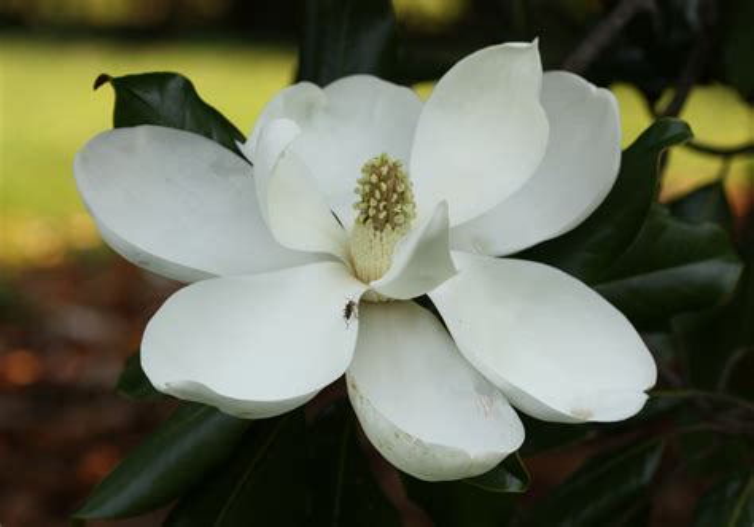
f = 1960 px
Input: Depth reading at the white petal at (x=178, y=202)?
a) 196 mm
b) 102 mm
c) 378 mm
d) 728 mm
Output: d
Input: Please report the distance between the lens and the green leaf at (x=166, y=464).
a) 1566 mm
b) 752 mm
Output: b
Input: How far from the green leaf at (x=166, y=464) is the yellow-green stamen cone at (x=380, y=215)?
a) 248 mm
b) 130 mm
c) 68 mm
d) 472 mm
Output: b
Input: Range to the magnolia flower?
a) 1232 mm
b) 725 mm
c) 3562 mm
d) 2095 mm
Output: b
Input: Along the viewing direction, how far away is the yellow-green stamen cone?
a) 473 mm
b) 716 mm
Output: b
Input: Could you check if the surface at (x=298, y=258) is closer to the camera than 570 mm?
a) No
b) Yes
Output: a
